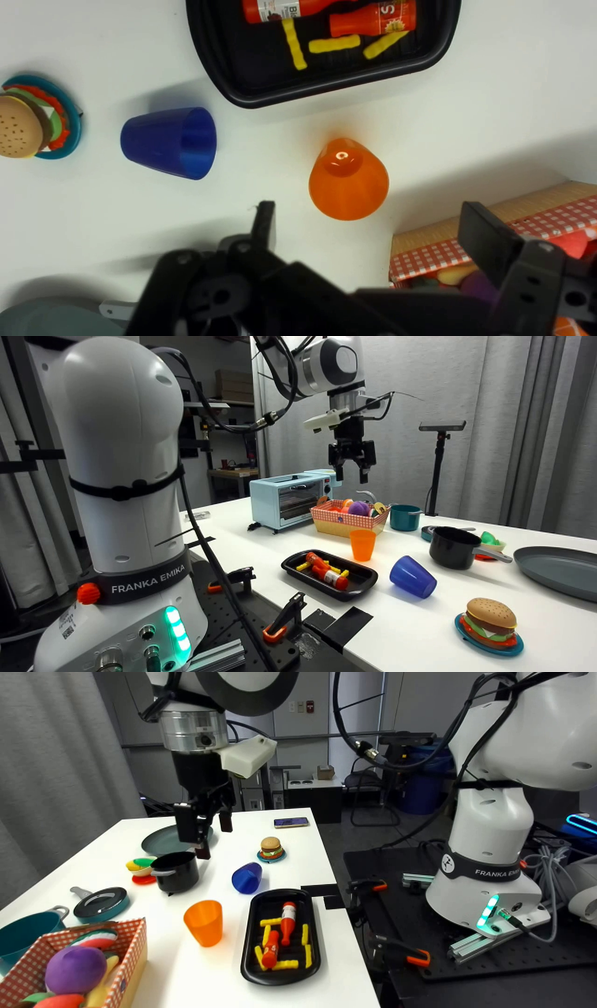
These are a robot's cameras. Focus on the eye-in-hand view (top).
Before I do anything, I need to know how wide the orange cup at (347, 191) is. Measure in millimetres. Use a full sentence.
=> The width of the orange cup at (347, 191) is 80 mm.
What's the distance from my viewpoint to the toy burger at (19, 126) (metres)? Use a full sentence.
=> Seen from the camera, the toy burger at (19, 126) lies at a depth of 0.340 m.
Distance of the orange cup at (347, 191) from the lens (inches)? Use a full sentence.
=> The depth of the orange cup at (347, 191) is 13.9 in.
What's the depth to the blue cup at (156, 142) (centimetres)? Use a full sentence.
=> The blue cup at (156, 142) sits 34.2 cm from the camera.
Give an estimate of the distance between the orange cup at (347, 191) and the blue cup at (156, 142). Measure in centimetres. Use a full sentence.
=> The 3D distance between the orange cup at (347, 191) and the blue cup at (156, 142) comes to 19.9 cm.
